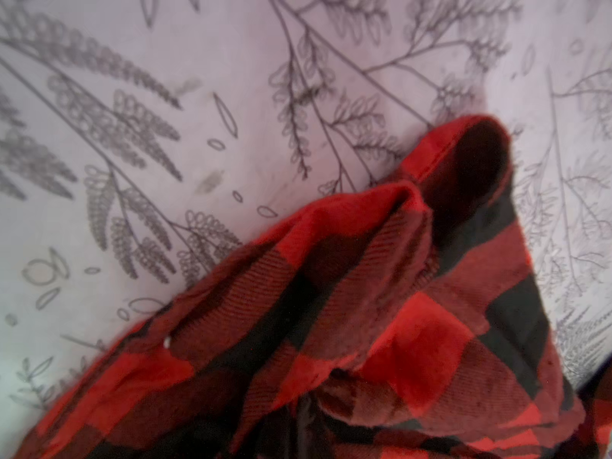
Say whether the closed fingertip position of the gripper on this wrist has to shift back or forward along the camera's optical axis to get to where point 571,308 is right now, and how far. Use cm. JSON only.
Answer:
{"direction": "forward", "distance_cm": 7.9}

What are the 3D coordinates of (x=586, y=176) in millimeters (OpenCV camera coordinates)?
(123, -21, 119)

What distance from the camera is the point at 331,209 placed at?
0.07 metres

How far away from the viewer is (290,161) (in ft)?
0.22

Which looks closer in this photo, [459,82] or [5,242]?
[5,242]

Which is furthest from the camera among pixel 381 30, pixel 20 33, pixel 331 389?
pixel 331 389

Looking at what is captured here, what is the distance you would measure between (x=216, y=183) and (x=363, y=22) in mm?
49

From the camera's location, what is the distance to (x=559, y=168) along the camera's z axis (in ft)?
0.36

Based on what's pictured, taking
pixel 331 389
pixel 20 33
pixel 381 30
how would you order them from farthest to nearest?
1. pixel 331 389
2. pixel 381 30
3. pixel 20 33

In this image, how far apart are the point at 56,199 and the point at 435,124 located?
97mm

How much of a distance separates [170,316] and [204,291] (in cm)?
1.1

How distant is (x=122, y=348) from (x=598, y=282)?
25.8 cm

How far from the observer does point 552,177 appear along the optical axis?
0.11 meters

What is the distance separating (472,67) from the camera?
0.08 metres

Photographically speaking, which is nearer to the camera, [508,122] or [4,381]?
[4,381]

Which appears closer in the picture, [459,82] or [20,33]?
[20,33]

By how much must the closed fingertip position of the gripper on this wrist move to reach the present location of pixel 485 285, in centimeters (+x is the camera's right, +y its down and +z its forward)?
(6.9, -3.5, 0.2)

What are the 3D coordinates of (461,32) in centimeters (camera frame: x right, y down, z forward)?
(4.1, -4.8, 7.1)

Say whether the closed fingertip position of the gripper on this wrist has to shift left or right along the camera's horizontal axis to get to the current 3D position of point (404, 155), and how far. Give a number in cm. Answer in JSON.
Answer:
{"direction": "right", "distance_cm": 3.4}

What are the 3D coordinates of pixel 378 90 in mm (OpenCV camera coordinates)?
(18, -34, 68)

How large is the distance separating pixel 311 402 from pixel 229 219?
5.6 cm

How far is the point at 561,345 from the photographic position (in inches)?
7.57

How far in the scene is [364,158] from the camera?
75 millimetres

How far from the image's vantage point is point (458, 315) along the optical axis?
94 millimetres

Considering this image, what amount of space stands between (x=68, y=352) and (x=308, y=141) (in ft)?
0.27

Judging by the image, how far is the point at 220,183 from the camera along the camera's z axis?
6.2 cm

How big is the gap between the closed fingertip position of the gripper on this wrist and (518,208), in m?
0.11
